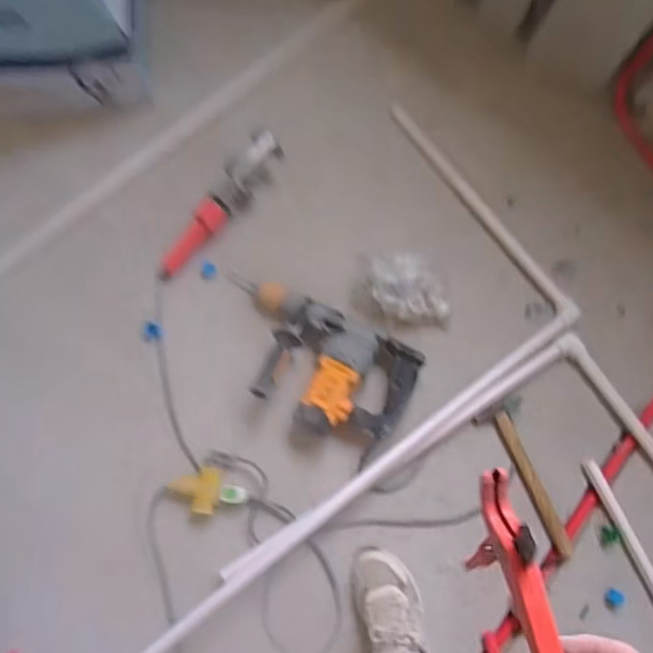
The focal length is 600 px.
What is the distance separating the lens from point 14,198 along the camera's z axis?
4.447 ft

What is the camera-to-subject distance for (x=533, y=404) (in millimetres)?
1216

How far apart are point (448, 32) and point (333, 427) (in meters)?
0.85

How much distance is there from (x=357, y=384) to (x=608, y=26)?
876 mm

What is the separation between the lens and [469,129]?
4.213ft

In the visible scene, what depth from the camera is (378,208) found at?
4.127ft

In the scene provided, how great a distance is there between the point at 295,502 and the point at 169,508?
0.804ft

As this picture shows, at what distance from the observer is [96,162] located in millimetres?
1359

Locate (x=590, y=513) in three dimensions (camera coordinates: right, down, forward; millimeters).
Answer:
(513, 363, 1166)

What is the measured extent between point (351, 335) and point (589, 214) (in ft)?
1.96

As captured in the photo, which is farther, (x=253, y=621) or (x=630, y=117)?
(x=630, y=117)

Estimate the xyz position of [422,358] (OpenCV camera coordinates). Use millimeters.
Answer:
(187, 62, 1169)

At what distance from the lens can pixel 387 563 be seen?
1118 mm

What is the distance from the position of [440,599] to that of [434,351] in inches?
18.43

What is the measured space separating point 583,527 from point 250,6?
1454 millimetres

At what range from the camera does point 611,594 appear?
1.14m

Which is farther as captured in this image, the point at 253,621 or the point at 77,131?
the point at 77,131

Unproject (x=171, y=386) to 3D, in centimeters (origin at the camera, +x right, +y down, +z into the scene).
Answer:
(-31.0, 11.9, 119.9)

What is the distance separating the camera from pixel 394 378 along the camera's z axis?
117.6 centimetres

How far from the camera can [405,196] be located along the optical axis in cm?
126.1
